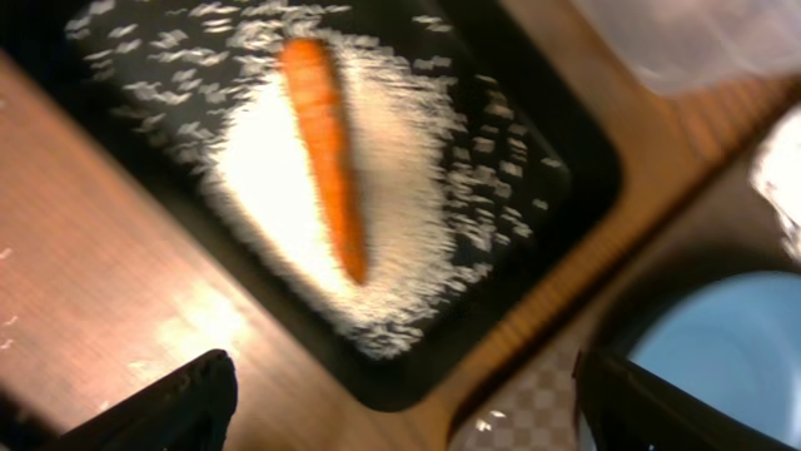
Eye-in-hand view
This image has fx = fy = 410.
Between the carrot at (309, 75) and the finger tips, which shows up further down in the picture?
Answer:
The finger tips.
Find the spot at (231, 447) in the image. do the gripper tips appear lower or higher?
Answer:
Higher.
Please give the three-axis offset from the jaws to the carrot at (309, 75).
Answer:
45 millimetres to the left, 51 millimetres up, 139 millimetres forward.
